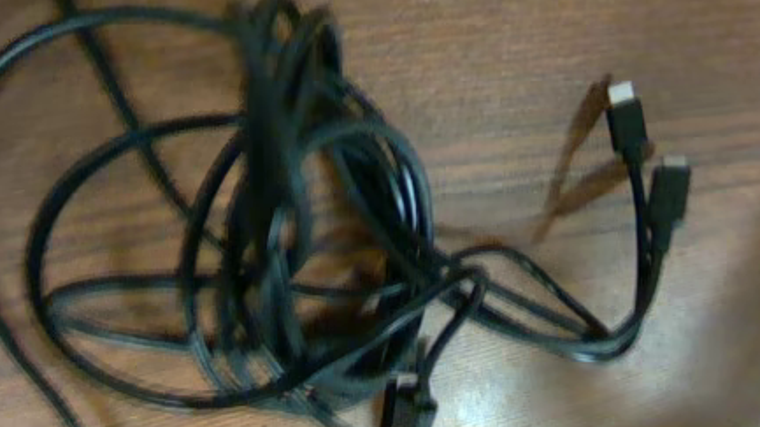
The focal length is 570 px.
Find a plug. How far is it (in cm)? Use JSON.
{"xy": [673, 173], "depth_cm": 19.5}
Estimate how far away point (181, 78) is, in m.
0.15
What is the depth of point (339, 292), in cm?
17.3
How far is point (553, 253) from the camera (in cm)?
19.7
